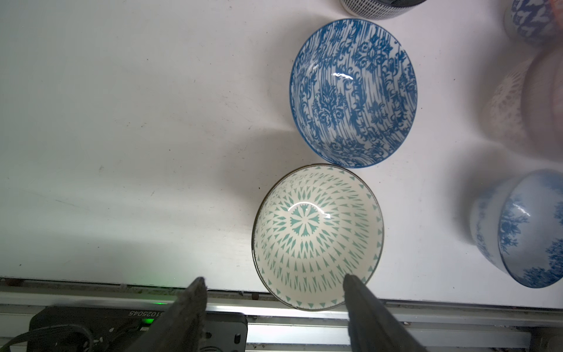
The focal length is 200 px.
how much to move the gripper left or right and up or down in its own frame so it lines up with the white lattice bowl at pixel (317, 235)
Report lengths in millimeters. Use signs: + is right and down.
44, 70
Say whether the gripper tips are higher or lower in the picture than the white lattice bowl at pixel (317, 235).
lower
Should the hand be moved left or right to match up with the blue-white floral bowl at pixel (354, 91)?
right
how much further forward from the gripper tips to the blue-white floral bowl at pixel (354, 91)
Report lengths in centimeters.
16.5
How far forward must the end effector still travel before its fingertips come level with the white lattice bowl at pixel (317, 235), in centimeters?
10.6
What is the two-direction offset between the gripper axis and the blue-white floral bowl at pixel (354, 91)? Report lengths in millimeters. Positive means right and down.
82, -66
